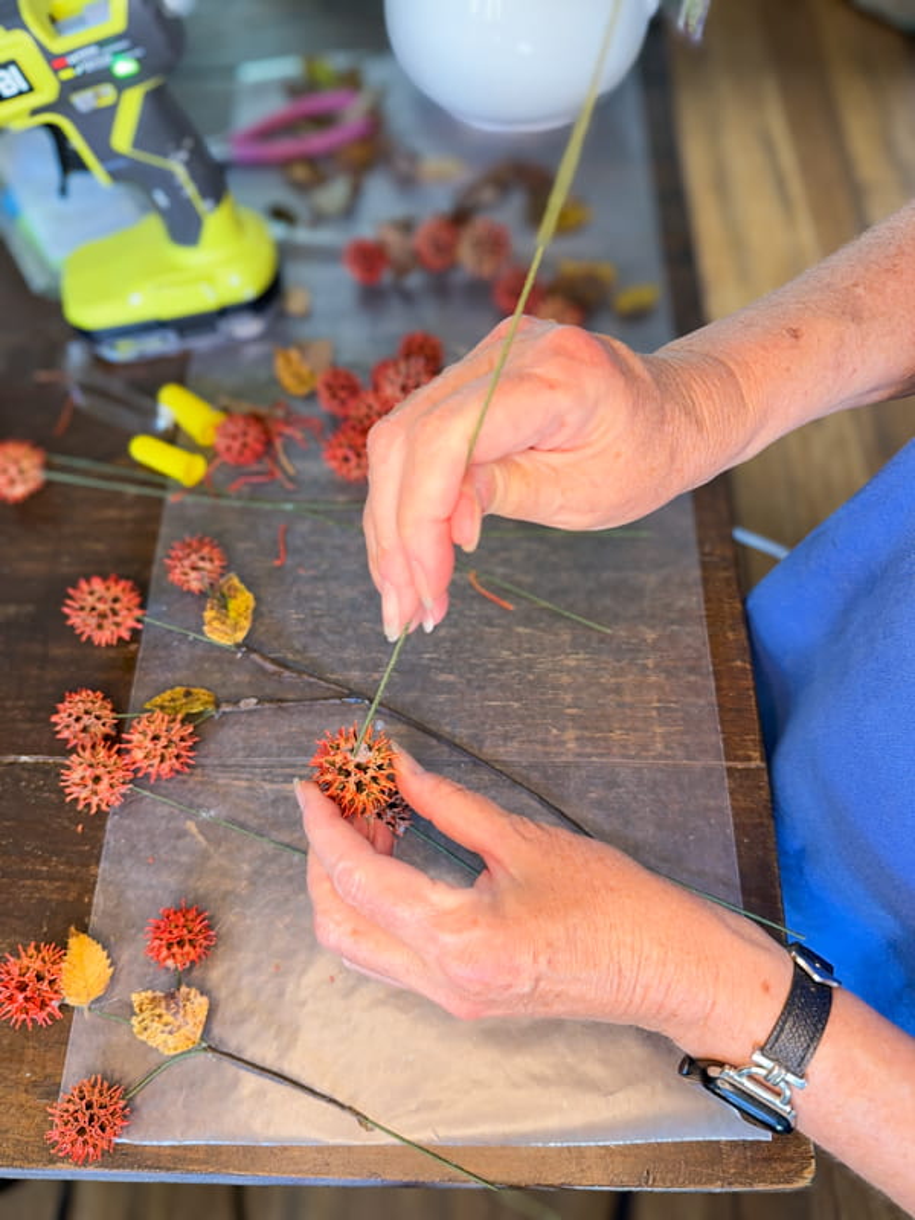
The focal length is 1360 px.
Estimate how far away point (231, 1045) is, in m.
0.508
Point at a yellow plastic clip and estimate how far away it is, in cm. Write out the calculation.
Position in the image: (168, 459)
Endpoints: (130, 443), (203, 475)
Size in pixels = √((203 - 130)² + (475 - 443)²) = 80 px
Actual size ≈ 3.6 cm
Depth = focal length · actual size / size in pixels = 1360 · 3.6 / 80 = 61.2 cm
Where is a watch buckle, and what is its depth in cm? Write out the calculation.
Position in the image: (766, 1083)
Endpoints: (723, 1068), (790, 1097)
Size in pixels = √((790 - 723)² + (1097 - 1068)²) = 73 px
Actual size ≈ 2.6 cm
Depth = focal length · actual size / size in pixels = 1360 · 2.6 / 73 = 48.4 cm
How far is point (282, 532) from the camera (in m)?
0.604
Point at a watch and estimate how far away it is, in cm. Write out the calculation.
Position in the image: (776, 1053)
Endpoints: (737, 1110), (830, 966)
Size in pixels = √((830 - 737)² + (1110 - 966)²) = 171 px
Actual size ≈ 6.1 cm
Depth = focal length · actual size / size in pixels = 1360 · 6.1 / 171 = 48.5 cm
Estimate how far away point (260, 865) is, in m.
0.535
